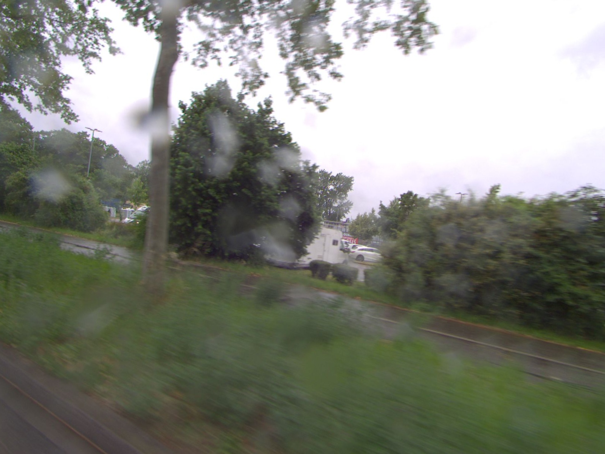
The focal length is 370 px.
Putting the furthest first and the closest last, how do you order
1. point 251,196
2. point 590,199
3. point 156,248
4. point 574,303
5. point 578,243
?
point 251,196 > point 590,199 > point 578,243 > point 574,303 > point 156,248

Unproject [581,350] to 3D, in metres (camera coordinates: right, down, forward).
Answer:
(5.72, 2.43, 7.28)

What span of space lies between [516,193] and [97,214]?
21531 millimetres

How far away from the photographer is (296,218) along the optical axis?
17435 mm

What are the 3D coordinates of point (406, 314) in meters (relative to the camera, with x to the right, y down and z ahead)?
(2.61, 2.13, 9.20)

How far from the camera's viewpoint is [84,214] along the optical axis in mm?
21631

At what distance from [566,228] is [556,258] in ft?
2.43

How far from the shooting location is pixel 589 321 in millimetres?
8298

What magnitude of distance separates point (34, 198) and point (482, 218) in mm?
24963

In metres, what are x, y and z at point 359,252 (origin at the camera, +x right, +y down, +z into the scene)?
(5.25, 2.25, 33.86)

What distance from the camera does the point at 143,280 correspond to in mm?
5267

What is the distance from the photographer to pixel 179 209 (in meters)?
14.1

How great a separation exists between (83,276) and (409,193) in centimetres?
3097

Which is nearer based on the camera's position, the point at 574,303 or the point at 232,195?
the point at 574,303

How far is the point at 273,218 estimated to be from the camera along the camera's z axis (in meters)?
16.7

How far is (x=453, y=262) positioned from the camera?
9299mm

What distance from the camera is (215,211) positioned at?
13.7m

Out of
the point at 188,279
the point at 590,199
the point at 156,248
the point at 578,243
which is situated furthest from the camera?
the point at 590,199

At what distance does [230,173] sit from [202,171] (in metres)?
1.36

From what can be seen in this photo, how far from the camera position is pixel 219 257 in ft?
47.5

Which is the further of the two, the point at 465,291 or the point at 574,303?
the point at 465,291

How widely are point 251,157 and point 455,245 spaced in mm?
7645

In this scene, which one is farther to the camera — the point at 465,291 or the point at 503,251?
the point at 465,291
